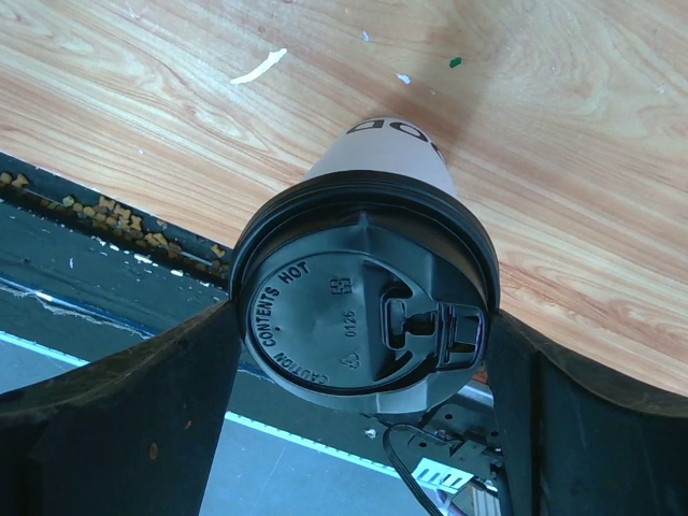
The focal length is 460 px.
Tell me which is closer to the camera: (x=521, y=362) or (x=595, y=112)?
(x=521, y=362)

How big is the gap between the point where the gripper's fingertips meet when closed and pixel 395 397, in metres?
0.033

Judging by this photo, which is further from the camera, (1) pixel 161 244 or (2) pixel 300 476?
(2) pixel 300 476

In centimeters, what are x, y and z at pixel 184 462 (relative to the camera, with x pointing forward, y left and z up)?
(10.8, 3.6, -4.7)

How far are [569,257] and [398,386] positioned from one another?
163 millimetres

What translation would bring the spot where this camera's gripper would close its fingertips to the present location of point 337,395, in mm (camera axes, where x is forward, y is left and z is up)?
(11, 8, -30)

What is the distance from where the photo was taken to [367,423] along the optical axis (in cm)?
36.3

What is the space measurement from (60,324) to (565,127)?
0.356 metres

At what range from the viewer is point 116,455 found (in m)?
0.082

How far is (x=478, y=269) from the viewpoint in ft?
0.442

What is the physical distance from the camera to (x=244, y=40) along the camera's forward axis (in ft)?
0.733

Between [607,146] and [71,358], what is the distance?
39.6 centimetres

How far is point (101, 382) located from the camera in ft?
0.280

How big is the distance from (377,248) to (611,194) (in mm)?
177

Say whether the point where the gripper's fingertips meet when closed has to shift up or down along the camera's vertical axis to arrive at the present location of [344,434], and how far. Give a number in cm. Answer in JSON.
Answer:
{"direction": "down", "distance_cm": 12.6}

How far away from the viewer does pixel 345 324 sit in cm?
14.5

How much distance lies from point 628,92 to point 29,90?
1.001ft

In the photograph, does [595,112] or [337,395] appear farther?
[595,112]

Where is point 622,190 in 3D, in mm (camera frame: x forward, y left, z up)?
(235, -150, 36)

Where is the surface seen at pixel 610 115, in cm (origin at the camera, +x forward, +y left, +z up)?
(21.6, -13.1, 7.0)

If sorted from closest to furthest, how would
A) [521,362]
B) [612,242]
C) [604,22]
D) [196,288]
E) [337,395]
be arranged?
[521,362], [337,395], [604,22], [612,242], [196,288]

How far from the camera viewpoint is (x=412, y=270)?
12.8cm

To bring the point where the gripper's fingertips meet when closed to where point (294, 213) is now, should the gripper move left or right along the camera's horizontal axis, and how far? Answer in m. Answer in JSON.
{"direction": "left", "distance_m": 0.020}

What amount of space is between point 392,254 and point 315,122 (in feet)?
0.448

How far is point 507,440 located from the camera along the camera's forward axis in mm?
115

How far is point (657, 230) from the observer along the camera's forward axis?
0.244 meters

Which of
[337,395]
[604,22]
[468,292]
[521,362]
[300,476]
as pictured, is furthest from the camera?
[300,476]
